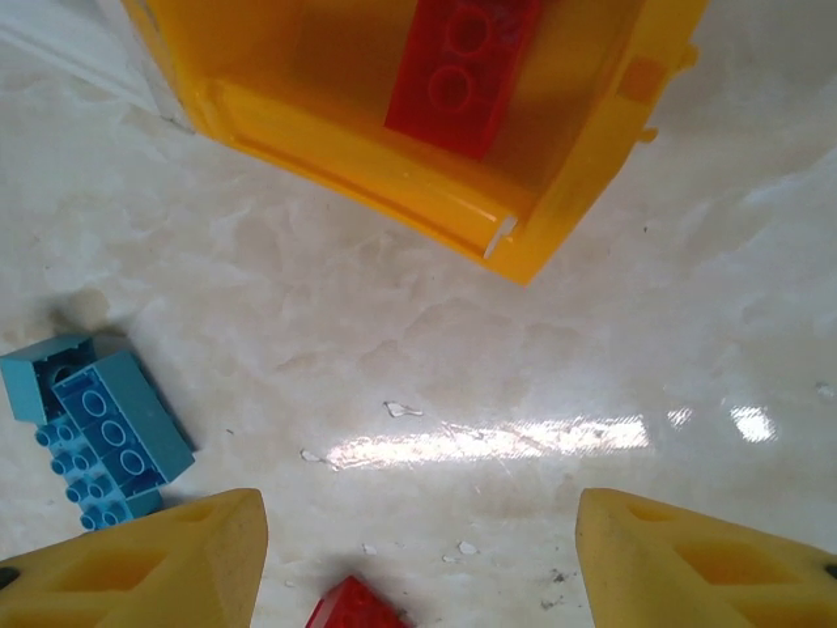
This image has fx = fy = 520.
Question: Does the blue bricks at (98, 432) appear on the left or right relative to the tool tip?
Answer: Left

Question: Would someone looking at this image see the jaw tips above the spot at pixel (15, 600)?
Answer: Yes

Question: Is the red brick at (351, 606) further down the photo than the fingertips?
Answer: Yes

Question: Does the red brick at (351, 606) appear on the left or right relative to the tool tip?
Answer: Left

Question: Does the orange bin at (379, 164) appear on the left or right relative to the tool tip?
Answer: Left

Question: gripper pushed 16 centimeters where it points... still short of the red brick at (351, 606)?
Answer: No

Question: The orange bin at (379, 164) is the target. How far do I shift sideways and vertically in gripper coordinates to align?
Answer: Left 11 millimeters; up 49 millimeters

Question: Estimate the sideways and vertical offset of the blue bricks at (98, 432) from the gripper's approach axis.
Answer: Left 151 millimeters; down 80 millimeters

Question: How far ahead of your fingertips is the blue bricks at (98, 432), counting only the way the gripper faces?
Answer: About 125 millimeters

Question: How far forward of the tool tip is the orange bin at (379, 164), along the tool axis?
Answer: About 81 millimeters

